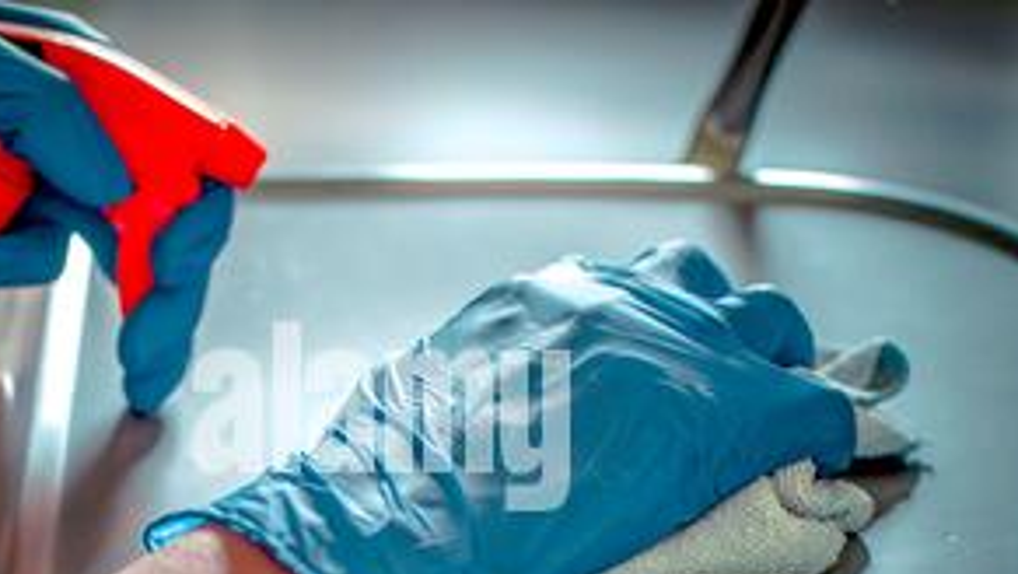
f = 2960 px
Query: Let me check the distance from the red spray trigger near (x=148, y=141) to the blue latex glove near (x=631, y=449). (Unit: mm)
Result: About 162 millimeters, straight-line.
